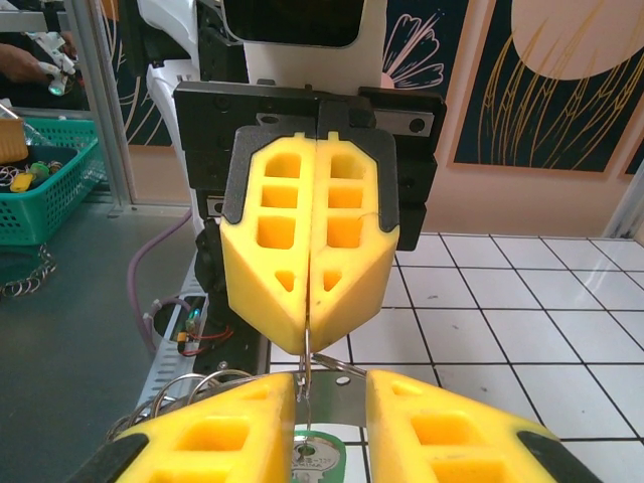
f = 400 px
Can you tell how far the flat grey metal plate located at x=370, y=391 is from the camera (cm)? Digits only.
8.3
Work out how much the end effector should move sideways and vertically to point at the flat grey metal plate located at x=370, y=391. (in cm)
right: 0.8, up: 0.8
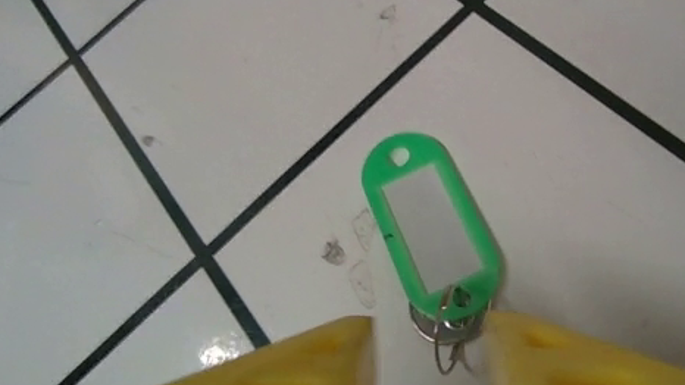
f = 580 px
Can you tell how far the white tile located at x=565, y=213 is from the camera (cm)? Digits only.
13.1
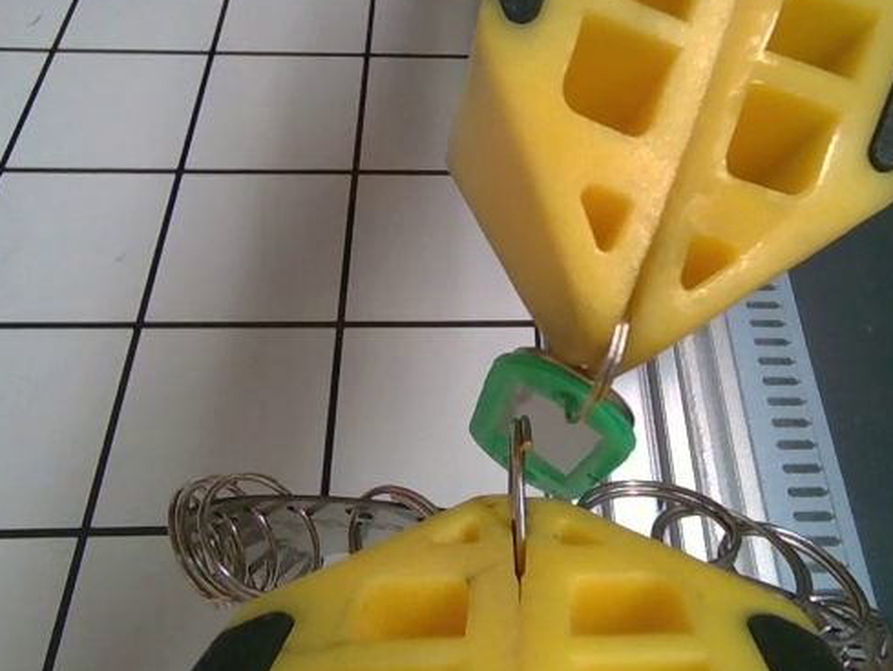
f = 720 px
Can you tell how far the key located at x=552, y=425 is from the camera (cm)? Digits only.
9.6
